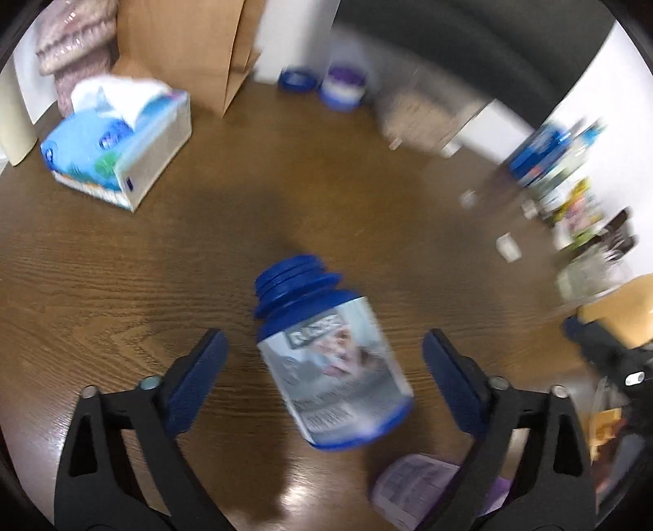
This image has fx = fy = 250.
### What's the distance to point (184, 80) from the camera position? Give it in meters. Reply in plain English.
From where the picture was taken, point (184, 80) is about 0.184 m away.

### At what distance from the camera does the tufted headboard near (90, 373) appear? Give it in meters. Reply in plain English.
I can't see the tufted headboard here.

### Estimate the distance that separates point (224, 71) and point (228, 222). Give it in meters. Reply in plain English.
Measured point to point, point (224, 71) and point (228, 222) are 0.163 m apart.

